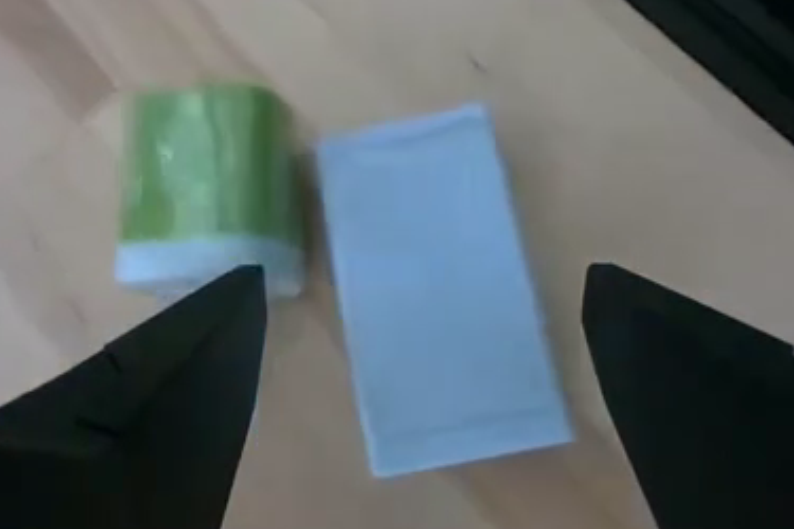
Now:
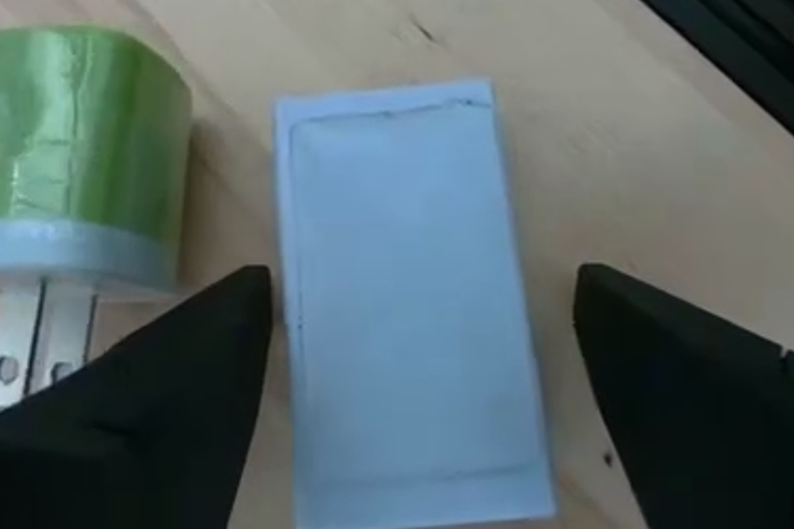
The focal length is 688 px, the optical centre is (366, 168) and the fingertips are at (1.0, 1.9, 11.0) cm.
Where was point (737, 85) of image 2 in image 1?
[736, 95]
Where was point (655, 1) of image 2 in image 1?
[663, 22]
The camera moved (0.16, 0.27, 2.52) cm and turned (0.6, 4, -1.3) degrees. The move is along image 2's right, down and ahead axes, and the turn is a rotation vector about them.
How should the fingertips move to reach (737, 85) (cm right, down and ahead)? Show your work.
Same point in image 1: (736, 95)
Lens distortion: small
Without the rotation = (736, 95) rotated by (-0.6, -4, 1.3) degrees = (677, 112)
Shift in x = 677 - 737 = -60 px
Pixels from centre = 677 - 366 = 311 px
Depth = (focal length * move right - pixels from centre * move ahead) / shift = (688 * 0.16 - 311 * 2.52) / (-60) = (110.08 - 783.72) / (-60) = -673.64 / (-60) = 11.2 cm
Right of the camera = (x - centre x) * depth / focal length = (737 - 366) * 11.2 / 688 = 6.0 cm
Down from the camera = (y - centre y) * depth / focal length = (85 - 168) * 11.2 / 688 = -1.4 cm
Offset = (right, down, depth) - fingertips = (6.0, -1.4, 11.2) - (1.0, 1.9, 11.0) = (5.0, -3.3, 0.2) cm
Between the fingers? no
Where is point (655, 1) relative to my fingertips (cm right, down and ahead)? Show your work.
Same point in image 1: (663, 22)
Lens distortion: small
Without the rotation = (663, 22) rotated by (-0.6, -4, 1.3) degrees = (610, 39)
Shift in x = 610 - 655 = -45 px
Pixels from centre = 610 - 366 = 244 px
Depth = (focal length * move right - pixels from centre * move ahead) / shift = (688 * 0.16 - 244 * 2.52) / (-45) = (110.08 - 614.88) / (-45) = -504.8 / (-45) = 11.2 cm
Right of the camera = (x - centre x) * depth / focal length = (655 - 366) * 11.2 / 688 = 4.7 cm
Down from the camera = (y - centre y) * depth / focal length = (1 - 168) * 11.2 / 688 = -2.7 cm
Offset = (right, down, depth) - fingertips = (4.7, -2.7, 11.2) - (1.0, 1.9, 11.0) = (3.7, -4.6, 0.2) cm
Between the fingers? no
